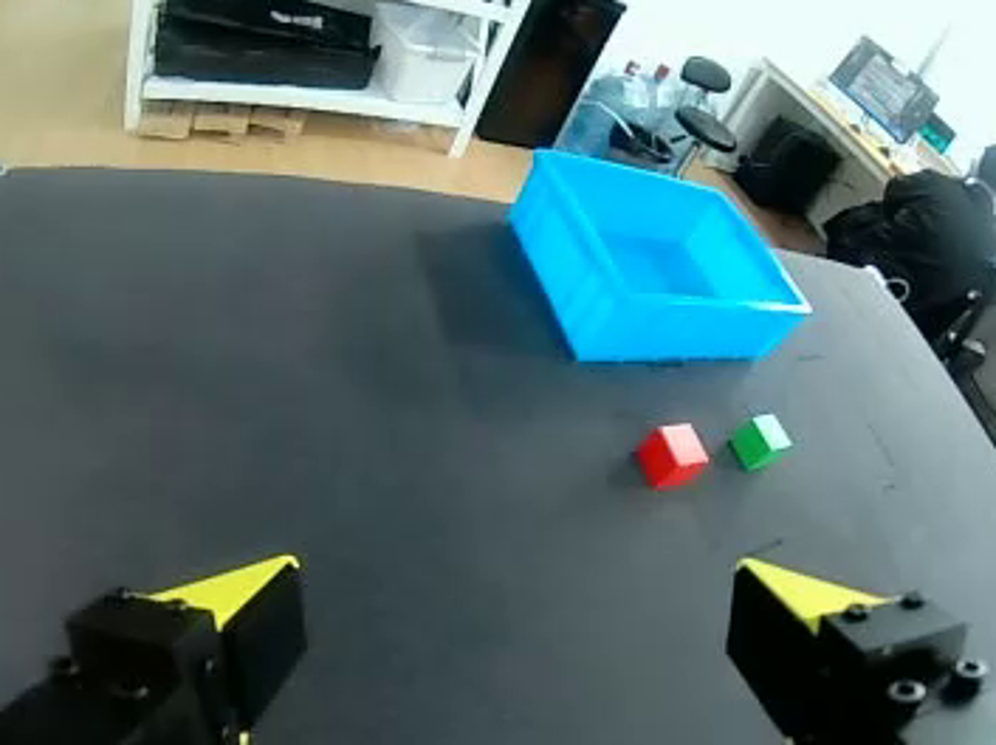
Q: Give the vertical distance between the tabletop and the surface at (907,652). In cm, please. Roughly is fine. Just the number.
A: 22
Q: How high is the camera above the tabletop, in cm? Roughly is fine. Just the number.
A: 26
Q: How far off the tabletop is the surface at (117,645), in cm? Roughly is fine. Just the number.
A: 17
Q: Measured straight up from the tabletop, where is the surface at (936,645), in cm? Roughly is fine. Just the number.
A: 22
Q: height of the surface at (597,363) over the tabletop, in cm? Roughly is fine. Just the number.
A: 0
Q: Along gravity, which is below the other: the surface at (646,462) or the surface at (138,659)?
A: surface at (646,462)
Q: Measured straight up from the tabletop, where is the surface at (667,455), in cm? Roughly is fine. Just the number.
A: 2
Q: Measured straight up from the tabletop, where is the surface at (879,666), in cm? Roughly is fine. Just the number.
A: 22
